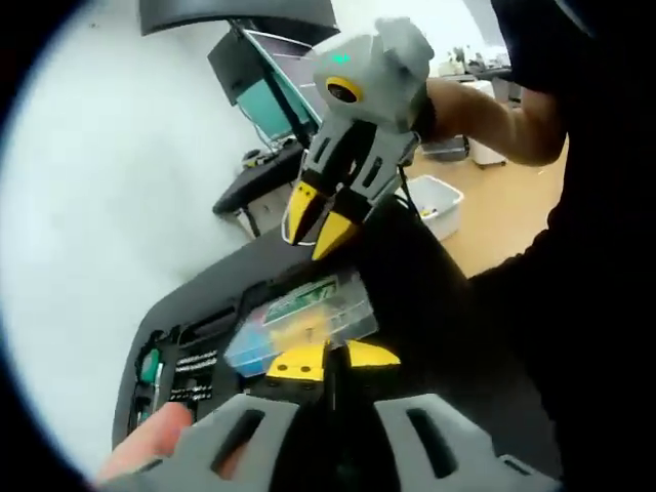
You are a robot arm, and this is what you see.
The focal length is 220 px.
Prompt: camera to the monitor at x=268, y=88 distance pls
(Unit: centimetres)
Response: 62.6 centimetres

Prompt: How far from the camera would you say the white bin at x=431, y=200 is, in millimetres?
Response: 1242 millimetres

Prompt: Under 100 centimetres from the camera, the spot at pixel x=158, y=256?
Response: Yep

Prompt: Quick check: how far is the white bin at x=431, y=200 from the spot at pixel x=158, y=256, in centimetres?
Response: 142.9 centimetres

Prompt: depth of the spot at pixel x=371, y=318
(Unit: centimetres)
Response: 12.5 centimetres

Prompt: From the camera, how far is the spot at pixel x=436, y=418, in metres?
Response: 0.043 metres

